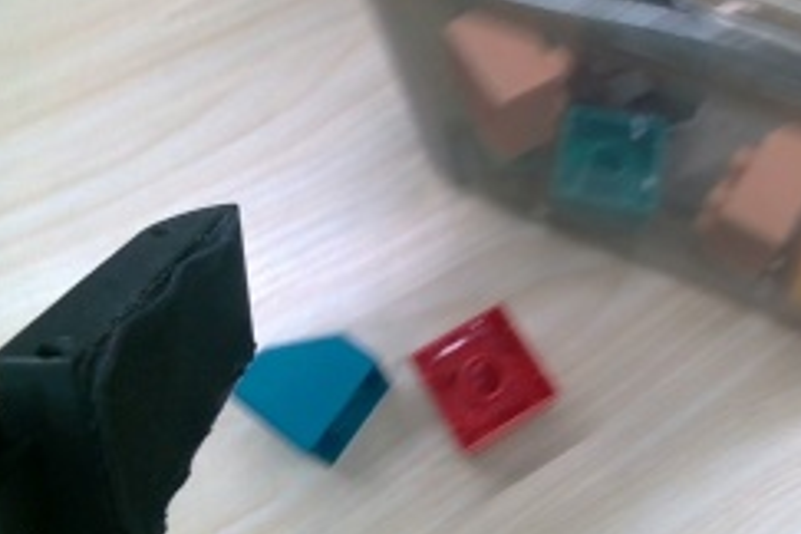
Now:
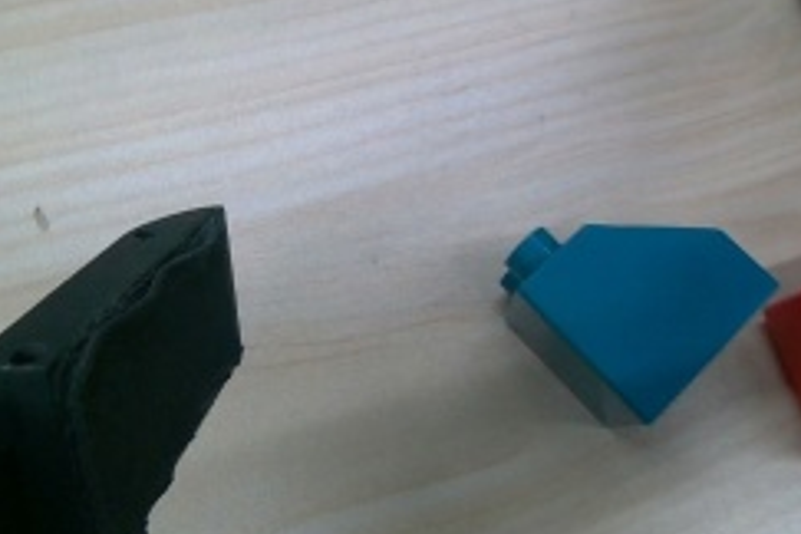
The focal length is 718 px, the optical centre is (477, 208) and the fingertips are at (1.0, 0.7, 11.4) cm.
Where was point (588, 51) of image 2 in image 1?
[301, 227]
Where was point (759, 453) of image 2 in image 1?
[426, 465]
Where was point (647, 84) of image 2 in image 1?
[341, 240]
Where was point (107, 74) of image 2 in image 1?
out of view
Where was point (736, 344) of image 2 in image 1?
[408, 397]
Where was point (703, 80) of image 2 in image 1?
[377, 230]
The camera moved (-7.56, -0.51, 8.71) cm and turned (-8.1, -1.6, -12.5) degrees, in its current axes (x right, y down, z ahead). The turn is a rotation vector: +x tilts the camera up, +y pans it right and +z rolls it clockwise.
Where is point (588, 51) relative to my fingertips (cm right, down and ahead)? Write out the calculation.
In image 1: (301, 227)
Lens distortion: small
With the camera's turn undone = (301, 227) rotated by (8.1, 1.6, 12.5) degrees = (331, 89)
Shift in x = 331 - 588 = -257 px
Pixels from centre = 331 - 477 = -146 px
Depth = (focal length * move right - pixels from centre * move ahead) / shift = (718 * (-7.56) - (-146) * 8.71) / (-257) = (-5428.08 - (-1271.66)) / (-257) = -4156.42 / (-257) = 16.2 cm
Right of the camera = (x - centre x) * depth / focal length = (588 - 477) * 16.2 / 718 = 2.5 cm
Down from the camera = (y - centre y) * depth / focal length = (51 - 208) * 16.2 / 718 = -3.5 cm
From the fingertips = (right, down, depth) - fingertips = (2.5, -3.5, 16.2) - (1.0, 0.7, 11.4) = (1.5, -4.2, 4.8) cm
Between the fingers? no
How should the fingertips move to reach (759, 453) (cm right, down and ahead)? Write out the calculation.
In image 1: (426, 465)
Lens distortion: small
With the camera's turn undone = (426, 465) rotated by (8.1, 1.6, 12.5) degrees = (406, 342)
Shift in x = 406 - 759 = -353 px
Pixels from centre = 406 - 477 = -71 px
Depth = (focal length * move right - pixels from centre * move ahead) / shift = (718 * (-7.56) - (-71) * 8.71) / (-353) = (-5428.08 - (-618.41)) / (-353) = -4809.67 / (-353) = 13.6 cm
Right of the camera = (x - centre x) * depth / focal length = (759 - 477) * 13.6 / 718 = 5.3 cm
Down from the camera = (y - centre y) * depth / focal length = (453 - 208) * 13.6 / 718 = 4.6 cm
From the fingertips = (right, down, depth) - fingertips = (5.3, 4.6, 13.6) - (1.0, 0.7, 11.4) = (4.3, 3.9, 2.2) cm
Between the fingers? no
